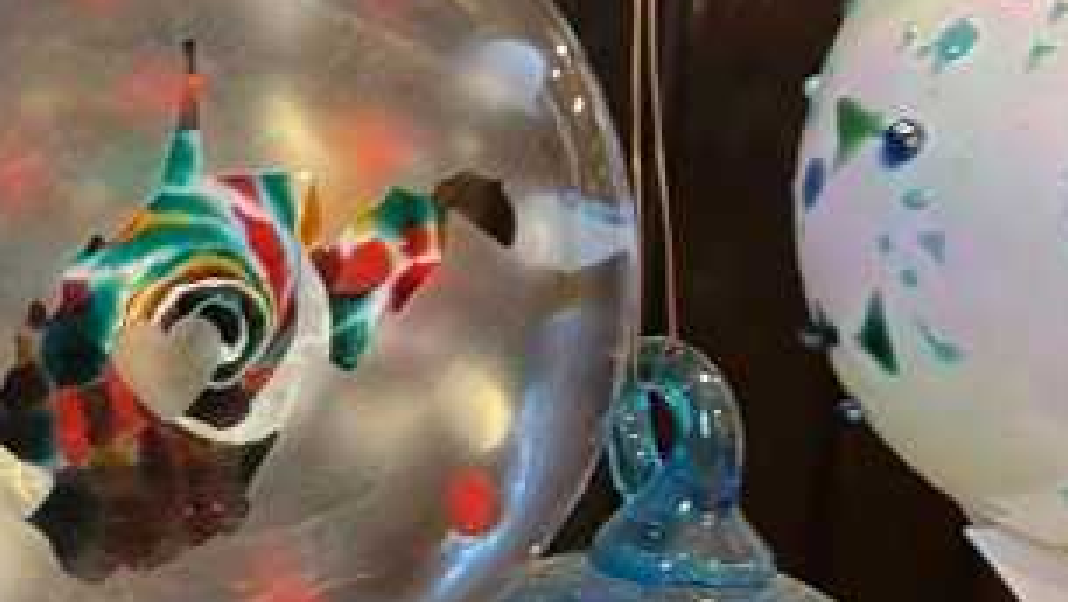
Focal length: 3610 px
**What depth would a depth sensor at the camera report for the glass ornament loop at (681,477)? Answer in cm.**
41.5 cm

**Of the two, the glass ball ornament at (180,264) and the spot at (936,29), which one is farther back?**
The spot at (936,29)

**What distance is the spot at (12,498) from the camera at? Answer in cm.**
35.6 cm

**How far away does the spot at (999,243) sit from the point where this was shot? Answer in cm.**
39.4 cm

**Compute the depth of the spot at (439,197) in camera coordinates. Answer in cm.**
36.2 cm

